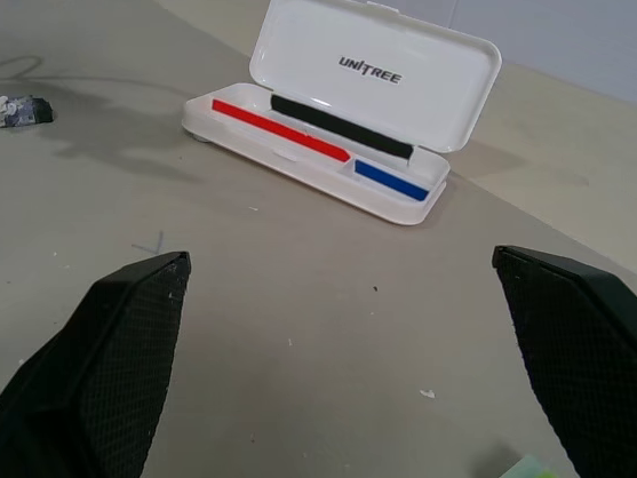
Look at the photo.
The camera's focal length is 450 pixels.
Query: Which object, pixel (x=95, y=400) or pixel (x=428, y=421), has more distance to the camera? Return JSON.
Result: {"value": "pixel (x=428, y=421)"}
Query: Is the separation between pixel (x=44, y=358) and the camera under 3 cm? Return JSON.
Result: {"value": false}
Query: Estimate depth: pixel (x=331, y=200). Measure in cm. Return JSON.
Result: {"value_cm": 30}
